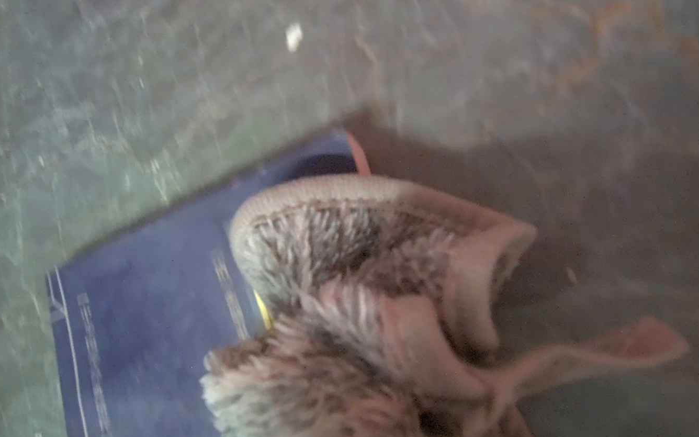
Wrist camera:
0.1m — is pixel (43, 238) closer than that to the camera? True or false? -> false
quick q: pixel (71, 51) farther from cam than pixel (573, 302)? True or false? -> true
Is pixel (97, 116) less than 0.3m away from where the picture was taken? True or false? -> true
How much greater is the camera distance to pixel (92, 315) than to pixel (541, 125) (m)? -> The gap is 0.027m.
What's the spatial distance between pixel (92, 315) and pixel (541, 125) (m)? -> Around 0.168m.
